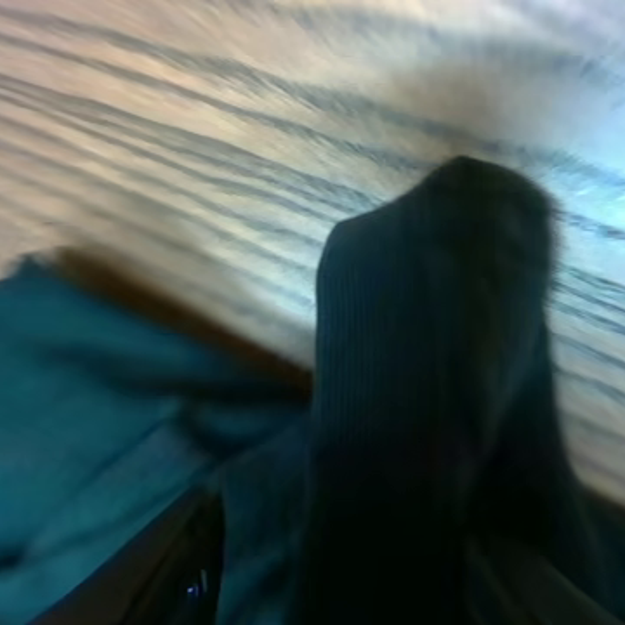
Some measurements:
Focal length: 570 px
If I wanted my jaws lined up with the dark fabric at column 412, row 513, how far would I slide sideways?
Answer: right by 0.017 m
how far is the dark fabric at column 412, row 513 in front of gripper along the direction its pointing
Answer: 0.010 m
